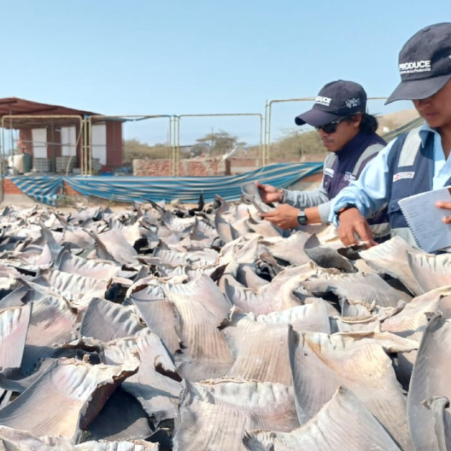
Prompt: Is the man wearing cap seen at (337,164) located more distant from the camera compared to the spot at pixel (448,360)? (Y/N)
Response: Y.

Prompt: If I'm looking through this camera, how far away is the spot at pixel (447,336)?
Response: 2.32 m.

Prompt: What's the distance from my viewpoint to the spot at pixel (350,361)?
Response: 2.34 m.

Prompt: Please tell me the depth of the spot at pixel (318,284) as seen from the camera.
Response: 2.69 m.

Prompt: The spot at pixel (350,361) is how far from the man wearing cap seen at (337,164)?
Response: 1.75 m.

